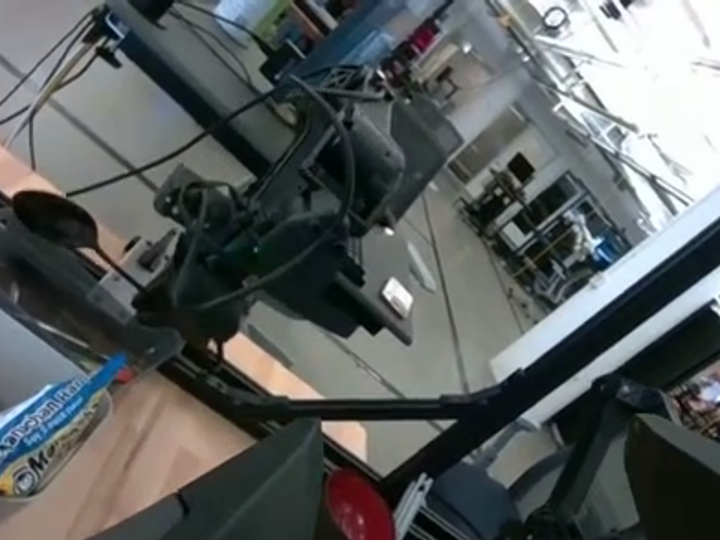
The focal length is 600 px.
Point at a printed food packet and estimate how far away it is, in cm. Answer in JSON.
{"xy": [11, 449], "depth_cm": 37.3}
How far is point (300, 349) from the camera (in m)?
2.591
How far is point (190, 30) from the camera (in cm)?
111.0
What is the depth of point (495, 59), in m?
4.488
